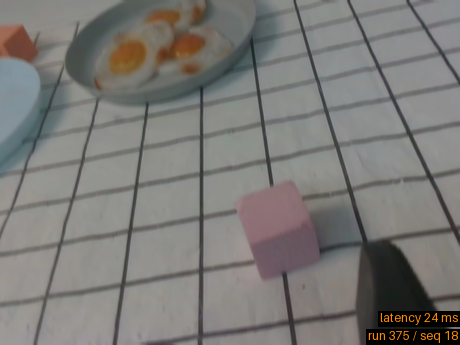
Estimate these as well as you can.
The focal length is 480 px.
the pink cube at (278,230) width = 1.4in
